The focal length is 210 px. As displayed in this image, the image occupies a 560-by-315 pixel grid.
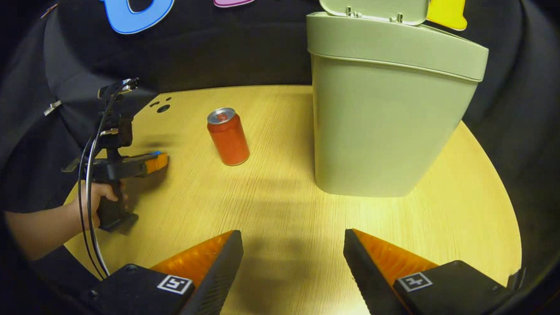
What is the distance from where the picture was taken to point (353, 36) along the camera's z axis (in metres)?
0.130

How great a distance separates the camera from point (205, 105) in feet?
1.941

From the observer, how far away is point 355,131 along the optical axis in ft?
0.686

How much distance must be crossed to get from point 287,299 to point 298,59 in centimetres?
59.8

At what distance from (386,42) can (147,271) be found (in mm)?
236

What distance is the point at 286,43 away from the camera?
455 millimetres

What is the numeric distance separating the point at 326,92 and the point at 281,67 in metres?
0.417

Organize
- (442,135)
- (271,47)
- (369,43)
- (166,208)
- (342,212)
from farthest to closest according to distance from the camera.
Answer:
(271,47) → (166,208) → (342,212) → (442,135) → (369,43)

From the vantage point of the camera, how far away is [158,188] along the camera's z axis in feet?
1.204

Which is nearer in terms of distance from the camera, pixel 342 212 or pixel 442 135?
pixel 442 135

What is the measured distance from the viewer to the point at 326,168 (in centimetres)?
27.5

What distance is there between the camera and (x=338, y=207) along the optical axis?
29.6cm

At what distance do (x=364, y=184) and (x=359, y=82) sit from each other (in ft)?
0.571

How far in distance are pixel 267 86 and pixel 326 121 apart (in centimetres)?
47.1

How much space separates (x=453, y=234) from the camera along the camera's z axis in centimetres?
20.8

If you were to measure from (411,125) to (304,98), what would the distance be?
15.73 inches

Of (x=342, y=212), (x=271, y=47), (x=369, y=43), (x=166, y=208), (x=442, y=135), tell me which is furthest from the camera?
(x=271, y=47)

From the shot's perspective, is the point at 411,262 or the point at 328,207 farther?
the point at 328,207

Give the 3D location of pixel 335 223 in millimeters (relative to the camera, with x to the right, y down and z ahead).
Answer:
(79, 110, 277)

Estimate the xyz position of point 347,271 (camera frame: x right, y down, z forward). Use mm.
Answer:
(85, 171, 219)

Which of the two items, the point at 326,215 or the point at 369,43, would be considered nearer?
the point at 369,43

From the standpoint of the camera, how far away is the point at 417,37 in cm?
10.9

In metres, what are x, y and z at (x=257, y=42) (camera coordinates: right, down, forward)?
(-0.065, -0.345, 0.463)
